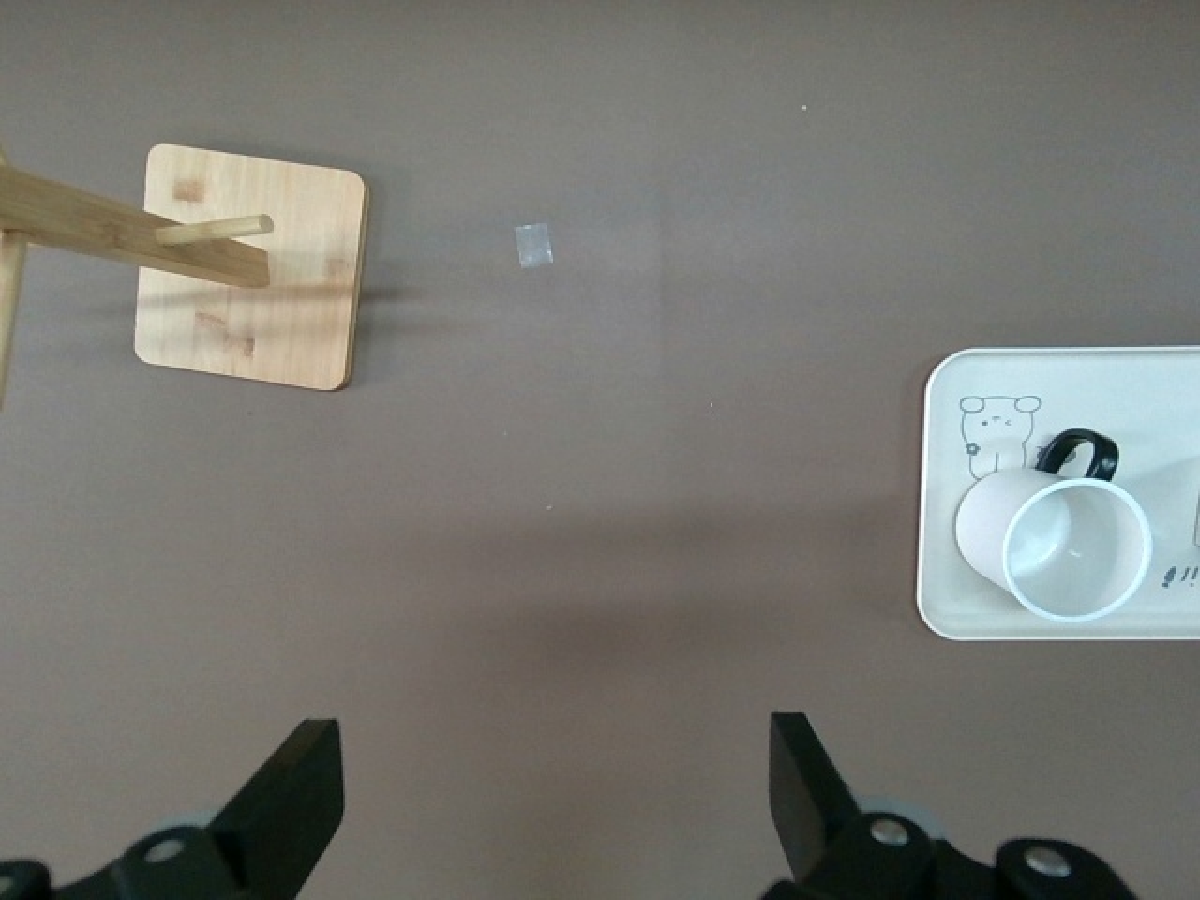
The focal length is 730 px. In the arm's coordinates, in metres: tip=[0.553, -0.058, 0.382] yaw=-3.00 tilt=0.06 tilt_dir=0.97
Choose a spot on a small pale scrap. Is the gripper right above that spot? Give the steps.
Small pale scrap: pixel (535, 252)
Going straight down, the gripper lands at: (614, 471)
Gap right in the image ≈ -0.056 m
Gap up in the image ≈ 0.162 m
Image right, in the arm's axes = (cos(yaw), sin(yaw)) = (cos(-3.00), sin(-3.00)) = (-0.990, -0.141)
Image up, in the arm's axes = (-sin(yaw), cos(yaw)) = (0.141, -0.990)
Move = gap right * image right + gap up * image up = -0.056 * (-0.990, -0.141) + 0.162 * (0.141, -0.990) = (0.078, -0.152) m
New position = tip + move = (0.553, -0.058) + (0.078, -0.152) = (0.631, -0.210) m
Distance to move = sqrt(0.078^2 + (-0.152)^2) = 0.171 m
Lined up (within 0.02 m)? 0.171 >= 0.02, so no
